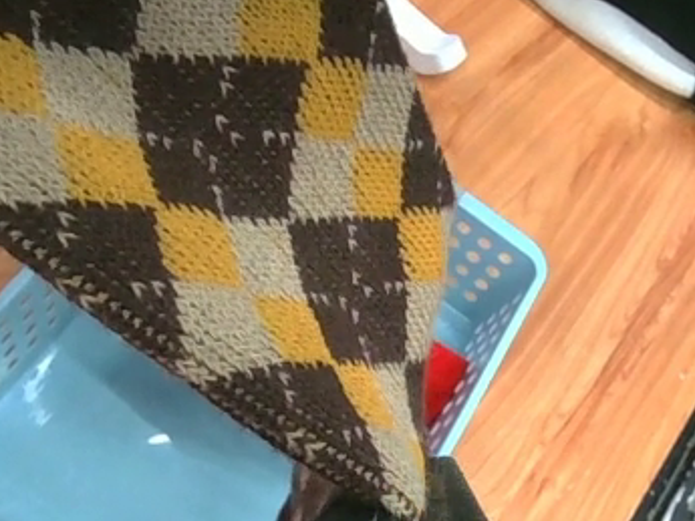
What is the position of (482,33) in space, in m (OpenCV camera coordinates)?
(0.104, -0.172, 0.679)

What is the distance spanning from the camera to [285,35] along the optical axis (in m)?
0.13

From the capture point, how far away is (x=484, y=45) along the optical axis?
674 mm

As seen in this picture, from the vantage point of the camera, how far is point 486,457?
51.4 centimetres

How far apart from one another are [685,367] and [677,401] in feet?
0.10

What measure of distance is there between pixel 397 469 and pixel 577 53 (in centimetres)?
64.6

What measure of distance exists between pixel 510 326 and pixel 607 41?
33.5 cm

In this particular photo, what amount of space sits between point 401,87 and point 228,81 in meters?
0.03

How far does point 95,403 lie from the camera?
46.4 cm

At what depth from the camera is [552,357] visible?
1.845 feet

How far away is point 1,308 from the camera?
15.31 inches

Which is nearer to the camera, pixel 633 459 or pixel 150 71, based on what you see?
pixel 150 71

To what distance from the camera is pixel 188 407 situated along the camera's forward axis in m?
0.48

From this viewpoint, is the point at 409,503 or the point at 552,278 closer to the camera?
the point at 409,503

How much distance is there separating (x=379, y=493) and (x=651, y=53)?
657 mm

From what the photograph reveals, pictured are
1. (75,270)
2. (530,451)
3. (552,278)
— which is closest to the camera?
(75,270)

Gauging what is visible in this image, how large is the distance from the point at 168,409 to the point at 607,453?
0.905 ft

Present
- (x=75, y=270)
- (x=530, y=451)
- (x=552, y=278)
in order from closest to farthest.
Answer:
(x=75, y=270) < (x=530, y=451) < (x=552, y=278)

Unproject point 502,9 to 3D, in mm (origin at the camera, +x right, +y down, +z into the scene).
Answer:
(123, -195, 699)

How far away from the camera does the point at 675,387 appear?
1.904 ft

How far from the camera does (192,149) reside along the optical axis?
0.12m

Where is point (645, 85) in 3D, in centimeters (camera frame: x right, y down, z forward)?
(24.3, -14.1, 70.8)
